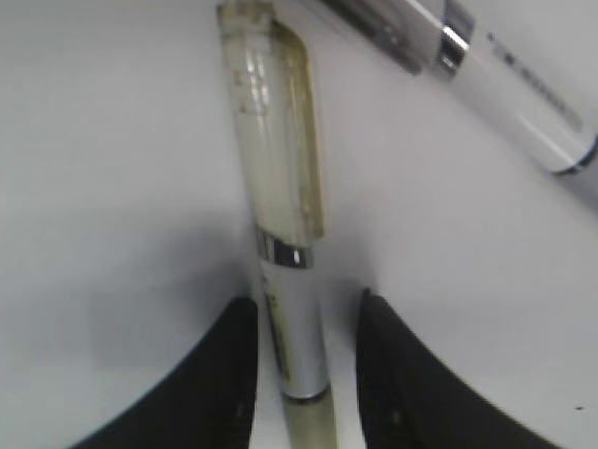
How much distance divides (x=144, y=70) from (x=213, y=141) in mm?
19

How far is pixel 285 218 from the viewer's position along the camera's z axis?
103mm

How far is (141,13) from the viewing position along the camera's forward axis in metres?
0.095

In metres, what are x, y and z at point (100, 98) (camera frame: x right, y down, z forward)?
(-0.039, -0.025, 0.100)

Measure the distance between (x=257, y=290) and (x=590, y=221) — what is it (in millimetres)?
76

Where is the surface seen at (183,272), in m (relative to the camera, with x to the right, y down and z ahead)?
(-0.026, 0.011, 0.115)

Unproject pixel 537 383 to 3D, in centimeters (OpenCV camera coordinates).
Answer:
(5.9, 3.9, 13.1)

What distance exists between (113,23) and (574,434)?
14.7cm

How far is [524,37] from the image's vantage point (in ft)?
0.328

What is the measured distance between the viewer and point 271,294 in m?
0.109

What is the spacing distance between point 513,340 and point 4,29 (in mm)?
128

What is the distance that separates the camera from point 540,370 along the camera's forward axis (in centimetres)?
12.9

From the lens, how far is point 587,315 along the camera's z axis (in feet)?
0.408

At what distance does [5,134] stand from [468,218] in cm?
9.8

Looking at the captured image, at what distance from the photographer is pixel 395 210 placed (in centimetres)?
11.2

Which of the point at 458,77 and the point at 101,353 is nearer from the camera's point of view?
the point at 458,77

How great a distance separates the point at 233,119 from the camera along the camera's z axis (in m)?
0.103

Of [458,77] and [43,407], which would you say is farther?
[43,407]

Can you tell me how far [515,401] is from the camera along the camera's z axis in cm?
13.2

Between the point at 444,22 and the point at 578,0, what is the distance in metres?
0.030

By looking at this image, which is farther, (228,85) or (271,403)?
(271,403)
